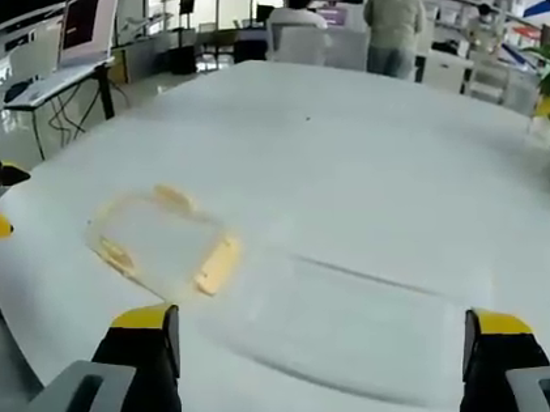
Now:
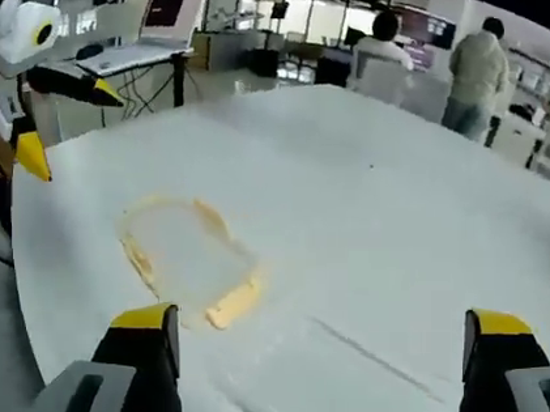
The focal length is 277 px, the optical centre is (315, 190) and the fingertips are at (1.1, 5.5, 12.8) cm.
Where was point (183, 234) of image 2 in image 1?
[151, 222]
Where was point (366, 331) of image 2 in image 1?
[348, 255]
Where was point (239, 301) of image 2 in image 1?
[221, 262]
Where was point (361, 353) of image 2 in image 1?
[351, 275]
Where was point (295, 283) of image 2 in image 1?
[268, 231]
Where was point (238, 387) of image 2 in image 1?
[243, 341]
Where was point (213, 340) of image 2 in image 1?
[208, 306]
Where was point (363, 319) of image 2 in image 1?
[342, 245]
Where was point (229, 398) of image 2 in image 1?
[236, 351]
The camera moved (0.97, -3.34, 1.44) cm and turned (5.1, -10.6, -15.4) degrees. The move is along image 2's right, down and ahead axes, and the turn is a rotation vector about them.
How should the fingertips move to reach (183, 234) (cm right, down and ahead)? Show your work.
Match in image 1: (151, 222)
Lens distortion: too large to triangulate
Estimated depth: about 29.1 cm
Right of the camera: about -15.3 cm
Down from the camera: about 5.1 cm
Offset = (right, down, depth) - fingertips = (-15.3, 5.1, 29.1) - (1.1, 5.5, 12.8) = (-16.4, -0.4, 16.3) cm
Between the fingers? no
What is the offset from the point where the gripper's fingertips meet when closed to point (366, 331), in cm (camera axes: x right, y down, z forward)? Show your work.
Match in image 1: (348, 255)
Lens distortion: too large to triangulate
Estimated depth: about 23.4 cm
Right of the camera: about 4.8 cm
Down from the camera: about 13.3 cm
Offset = (right, down, depth) - fingertips = (4.8, 13.3, 23.4) - (1.1, 5.5, 12.8) = (3.7, 7.8, 10.6) cm
Between the fingers? no
